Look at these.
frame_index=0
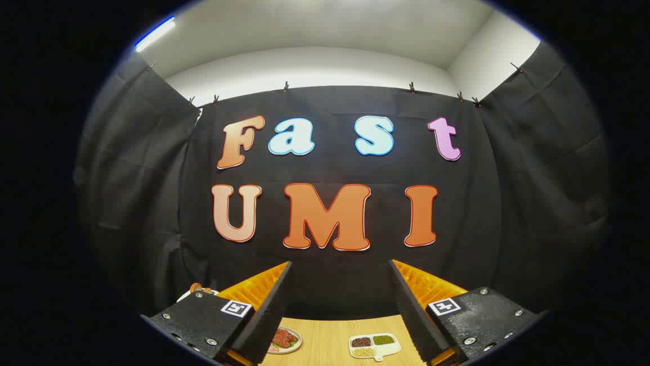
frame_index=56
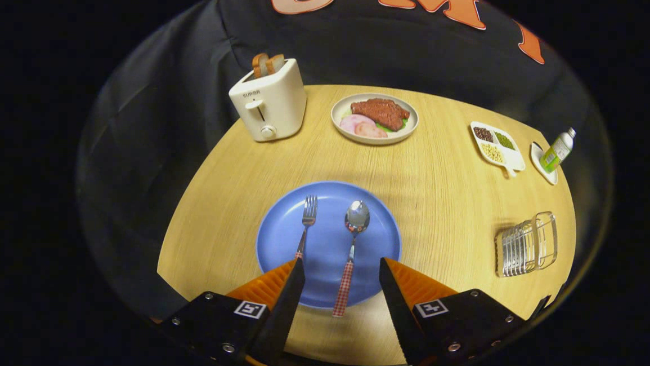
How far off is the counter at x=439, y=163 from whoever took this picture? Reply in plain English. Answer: The estimated depth of the counter at x=439, y=163 from the camera is 31.5 cm.
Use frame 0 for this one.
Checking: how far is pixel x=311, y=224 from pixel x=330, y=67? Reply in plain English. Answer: The segment joining pixel x=311, y=224 and pixel x=330, y=67 has a length of 119.2 cm.
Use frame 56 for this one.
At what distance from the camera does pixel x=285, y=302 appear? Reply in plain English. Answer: The range from the camera to pixel x=285, y=302 is 8.5 cm.
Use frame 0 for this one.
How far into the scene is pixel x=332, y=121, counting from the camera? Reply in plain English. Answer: The camera depth at pixel x=332, y=121 is 80.4 cm.
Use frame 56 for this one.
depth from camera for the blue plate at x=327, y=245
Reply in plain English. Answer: As far as I can tell, the blue plate at x=327, y=245 is 25.6 cm from the camera.
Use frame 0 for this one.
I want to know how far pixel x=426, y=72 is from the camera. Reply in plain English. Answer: Pixel x=426, y=72 has a depth from the camera of 111.1 cm.
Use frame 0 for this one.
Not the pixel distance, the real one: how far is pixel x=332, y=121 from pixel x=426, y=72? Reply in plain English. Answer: The vector from pixel x=332, y=121 to pixel x=426, y=72 has a length of 114.8 cm.
